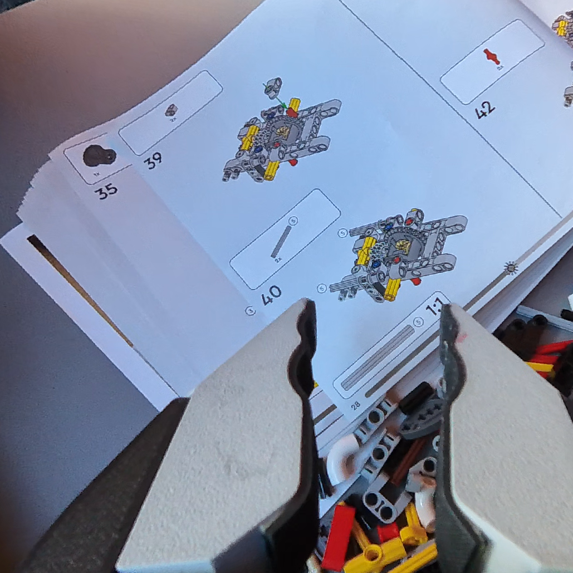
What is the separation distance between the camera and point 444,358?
118mm

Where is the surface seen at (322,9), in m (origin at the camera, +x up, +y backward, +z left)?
(0.135, -0.247, -0.023)

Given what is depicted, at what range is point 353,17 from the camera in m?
0.240

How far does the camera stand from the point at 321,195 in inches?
8.67

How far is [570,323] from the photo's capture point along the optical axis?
0.631 ft

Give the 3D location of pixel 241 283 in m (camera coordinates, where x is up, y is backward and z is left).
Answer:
(-0.002, -0.218, 0.017)

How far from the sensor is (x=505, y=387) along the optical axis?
86 mm

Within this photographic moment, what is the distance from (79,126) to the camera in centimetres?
26.9

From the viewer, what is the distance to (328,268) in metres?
0.207

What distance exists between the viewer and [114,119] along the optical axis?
0.878 ft

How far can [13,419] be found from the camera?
0.202 metres
